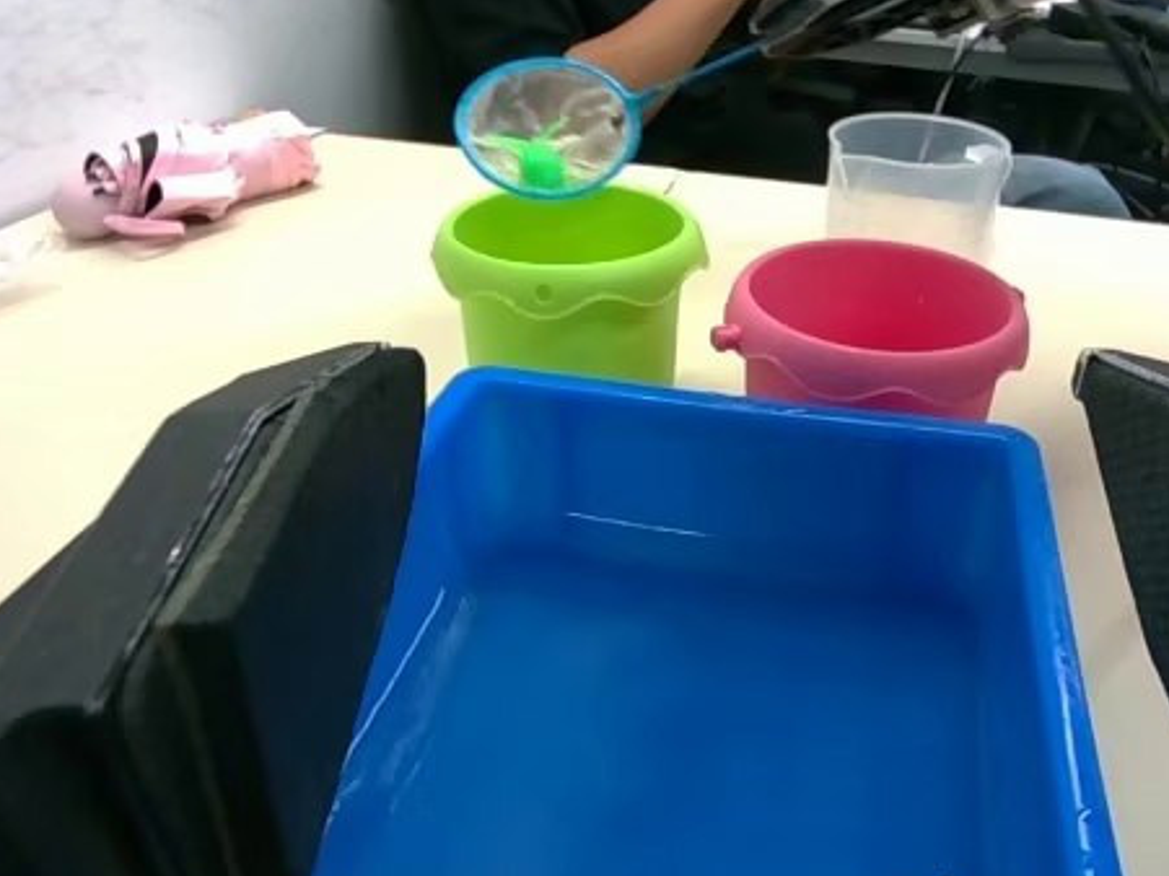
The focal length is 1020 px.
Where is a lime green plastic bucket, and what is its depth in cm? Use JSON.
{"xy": [566, 286], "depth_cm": 39.0}
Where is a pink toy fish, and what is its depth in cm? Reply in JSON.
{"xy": [174, 174], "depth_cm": 63.6}
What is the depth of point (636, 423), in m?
0.333
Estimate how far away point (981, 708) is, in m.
0.295
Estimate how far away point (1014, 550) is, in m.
0.281
